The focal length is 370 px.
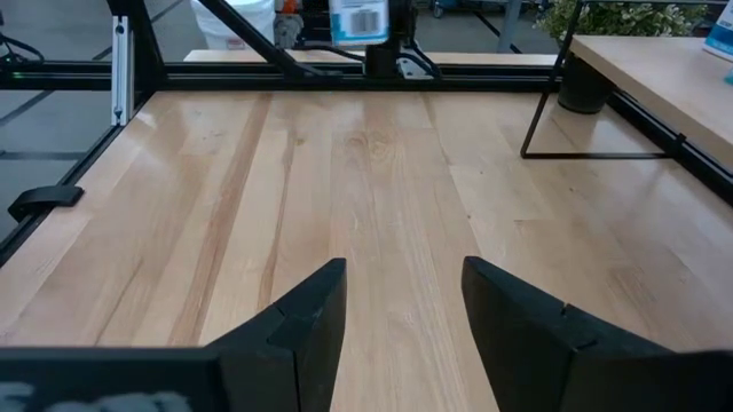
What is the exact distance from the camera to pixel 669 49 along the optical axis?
348mm

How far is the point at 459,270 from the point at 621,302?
13.4 centimetres

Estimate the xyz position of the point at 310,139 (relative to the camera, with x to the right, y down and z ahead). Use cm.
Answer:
(-7.5, -9.1, 48.6)

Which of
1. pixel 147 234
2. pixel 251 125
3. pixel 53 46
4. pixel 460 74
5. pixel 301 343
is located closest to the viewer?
pixel 301 343

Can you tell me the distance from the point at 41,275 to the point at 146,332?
4.74 inches

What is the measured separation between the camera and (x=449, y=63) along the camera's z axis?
65.8 cm

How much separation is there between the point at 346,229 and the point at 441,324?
0.129m

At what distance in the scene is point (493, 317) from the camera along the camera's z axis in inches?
3.35

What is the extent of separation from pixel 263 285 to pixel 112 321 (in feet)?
0.373

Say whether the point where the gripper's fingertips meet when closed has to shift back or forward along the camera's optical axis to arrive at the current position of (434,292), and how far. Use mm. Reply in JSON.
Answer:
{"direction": "forward", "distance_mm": 201}

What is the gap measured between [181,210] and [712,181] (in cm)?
59.7

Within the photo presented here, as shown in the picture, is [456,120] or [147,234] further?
[456,120]

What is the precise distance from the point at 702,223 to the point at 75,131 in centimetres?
259.8

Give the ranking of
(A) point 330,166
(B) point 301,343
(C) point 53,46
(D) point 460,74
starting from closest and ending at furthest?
(B) point 301,343 < (A) point 330,166 < (D) point 460,74 < (C) point 53,46

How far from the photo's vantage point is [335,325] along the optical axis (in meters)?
0.086

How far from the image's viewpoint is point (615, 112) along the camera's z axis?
22.57 inches

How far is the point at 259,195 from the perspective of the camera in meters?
0.397

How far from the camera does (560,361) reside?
6.0 centimetres

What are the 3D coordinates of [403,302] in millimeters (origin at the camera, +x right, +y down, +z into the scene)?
(29, 77, 302)

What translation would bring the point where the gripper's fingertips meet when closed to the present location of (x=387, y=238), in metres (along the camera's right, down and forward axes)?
(0.008, 0.011, 0.247)

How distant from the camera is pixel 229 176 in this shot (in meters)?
0.419

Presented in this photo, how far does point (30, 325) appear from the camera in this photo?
0.904 feet

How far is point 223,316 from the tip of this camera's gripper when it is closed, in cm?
22.6

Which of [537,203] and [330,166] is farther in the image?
[330,166]

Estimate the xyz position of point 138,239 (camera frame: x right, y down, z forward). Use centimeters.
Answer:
(-21.5, 2.9, 34.3)

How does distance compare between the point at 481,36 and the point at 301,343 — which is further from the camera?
the point at 481,36

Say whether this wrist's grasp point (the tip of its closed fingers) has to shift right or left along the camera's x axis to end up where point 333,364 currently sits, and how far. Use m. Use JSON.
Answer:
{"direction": "left", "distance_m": 0.019}
